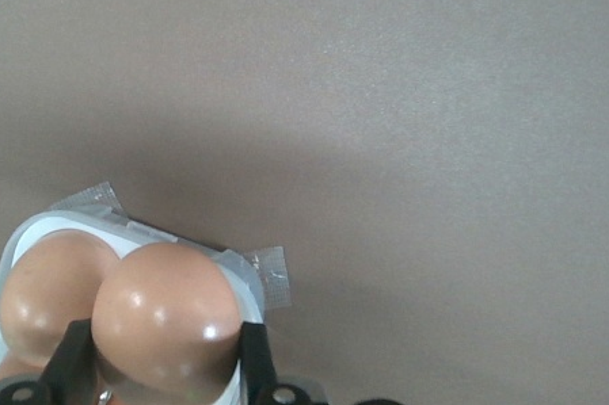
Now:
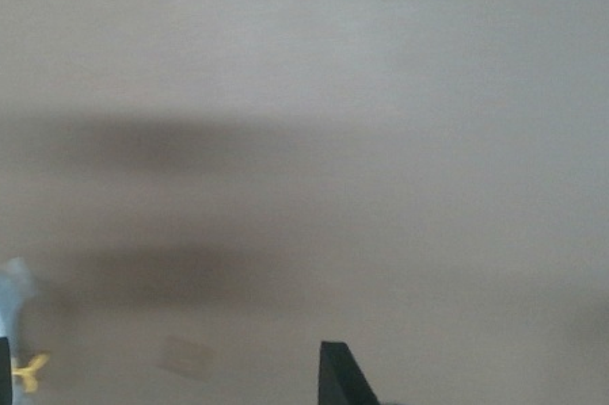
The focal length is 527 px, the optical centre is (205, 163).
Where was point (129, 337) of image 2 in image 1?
[408, 401]
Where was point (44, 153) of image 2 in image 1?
[373, 106]
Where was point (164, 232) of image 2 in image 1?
[517, 266]
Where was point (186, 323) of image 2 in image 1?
out of view
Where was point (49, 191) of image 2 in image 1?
[362, 161]
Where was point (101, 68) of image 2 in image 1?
[501, 4]
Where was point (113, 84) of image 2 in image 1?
[512, 32]
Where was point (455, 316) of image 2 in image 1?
out of view
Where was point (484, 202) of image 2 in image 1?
out of view
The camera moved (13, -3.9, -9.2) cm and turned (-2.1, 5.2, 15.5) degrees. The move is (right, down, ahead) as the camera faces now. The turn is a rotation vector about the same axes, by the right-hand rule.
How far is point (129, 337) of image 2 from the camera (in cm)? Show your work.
Same point in image 1: (408, 401)
Lens distortion: small
Corrected for the turn = (408, 401) rotated by (2.1, -5.2, -15.5) degrees = (403, 317)
Shift in x = 403 − 129 = 274 px
Pixels from centre = 403 − 205 = 198 px
Depth = (focal length × move right − pixels from centre × move ahead) ÷ shift = (527 × 13 − 198 × (-9.2)) ÷ 274 = (6851 − (-1821.6)) ÷ 274 = 8672.6 ÷ 274 = 31.7 cm
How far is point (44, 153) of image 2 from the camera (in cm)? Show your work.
Same point in image 1: (373, 106)
Lens distortion: small
Corrected for the turn = (373, 106) rotated by (2.1, -5.2, -15.5) degrees = (300, 52)
Shift in x = 300 − 44 = 256 px
Pixels from centre = 300 − 205 = 95 px
Depth = (focal length × move right − pixels from centre × move ahead) ÷ shift = (527 × 13 − 95 × (-9.2)) ÷ 256 = (6851 − (-874)) ÷ 256 = 7725 ÷ 256 = 30.2 cm
